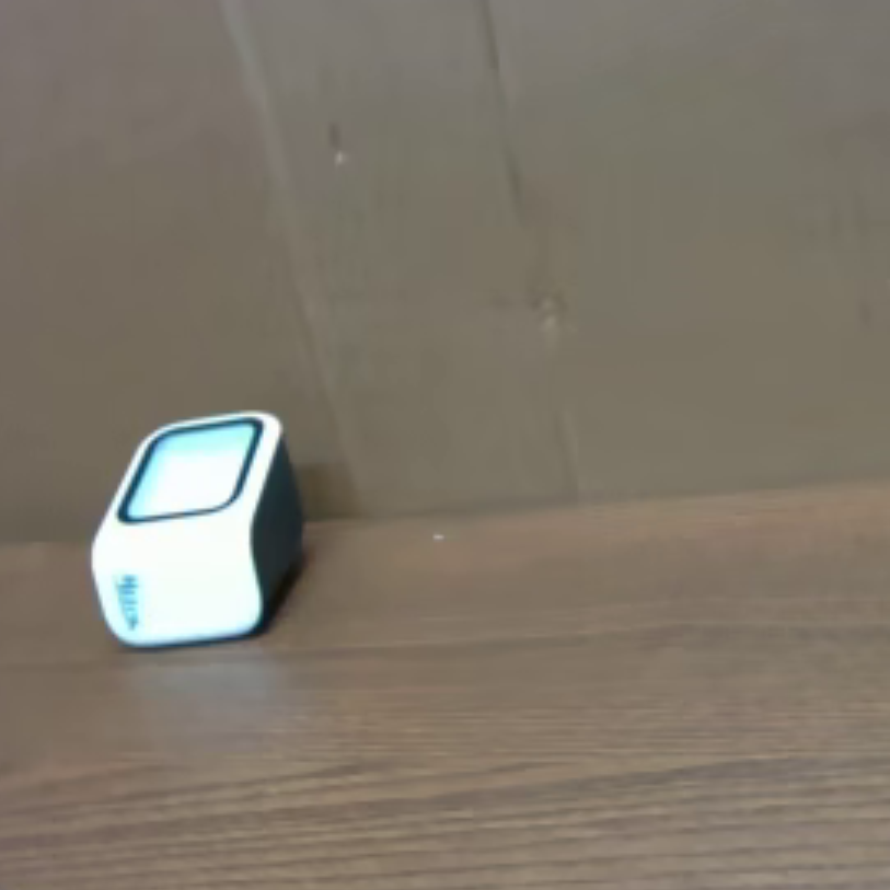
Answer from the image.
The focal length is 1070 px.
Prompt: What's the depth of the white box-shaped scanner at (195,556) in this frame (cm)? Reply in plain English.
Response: The depth of the white box-shaped scanner at (195,556) is 54.9 cm.

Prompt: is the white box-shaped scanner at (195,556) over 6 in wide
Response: no

